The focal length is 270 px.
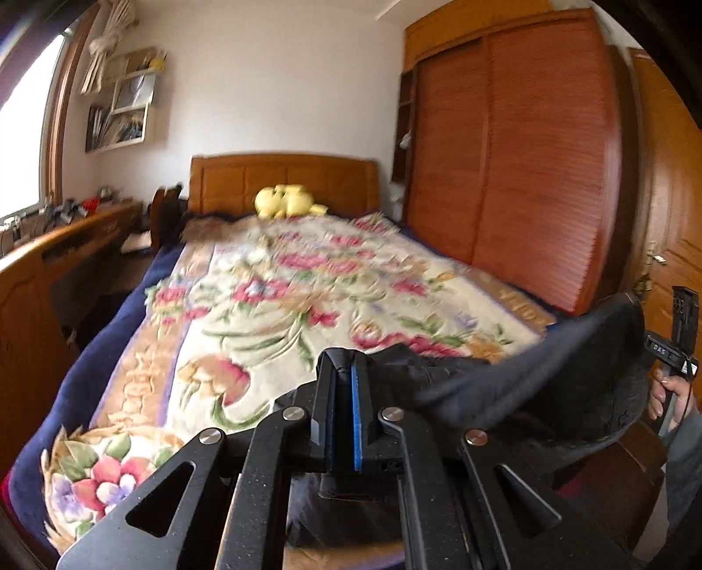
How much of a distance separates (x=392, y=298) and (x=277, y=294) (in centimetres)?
36.9

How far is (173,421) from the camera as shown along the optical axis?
14.24 inches

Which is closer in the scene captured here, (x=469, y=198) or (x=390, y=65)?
(x=469, y=198)

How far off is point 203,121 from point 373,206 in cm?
149.1

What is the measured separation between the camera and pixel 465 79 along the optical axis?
103.5 centimetres

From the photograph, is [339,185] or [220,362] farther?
[339,185]

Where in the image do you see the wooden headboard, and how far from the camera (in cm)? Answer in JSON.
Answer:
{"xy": [285, 180], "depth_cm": 178.5}

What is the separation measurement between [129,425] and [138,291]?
0.587 meters

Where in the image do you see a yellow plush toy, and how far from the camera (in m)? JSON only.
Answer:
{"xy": [288, 202], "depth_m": 1.619}

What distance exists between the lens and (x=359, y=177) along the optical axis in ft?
6.422

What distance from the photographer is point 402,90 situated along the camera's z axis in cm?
171.0

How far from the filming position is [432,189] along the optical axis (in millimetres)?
1531

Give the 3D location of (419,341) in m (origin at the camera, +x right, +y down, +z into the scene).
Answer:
(0.198, 0.121, 0.667)

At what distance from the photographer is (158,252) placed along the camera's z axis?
1.041m

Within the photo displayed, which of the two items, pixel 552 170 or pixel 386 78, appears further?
pixel 386 78

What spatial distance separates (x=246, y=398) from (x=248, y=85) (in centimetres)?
204.6

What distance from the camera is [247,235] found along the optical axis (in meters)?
1.405

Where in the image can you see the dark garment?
[549, 377]

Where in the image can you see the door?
(671, 211)

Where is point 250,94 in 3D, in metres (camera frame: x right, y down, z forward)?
(-0.672, -1.459, 1.480)

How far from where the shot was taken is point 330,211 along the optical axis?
5.778ft

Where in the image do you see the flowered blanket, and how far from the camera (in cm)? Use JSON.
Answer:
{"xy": [281, 303], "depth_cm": 78.9}
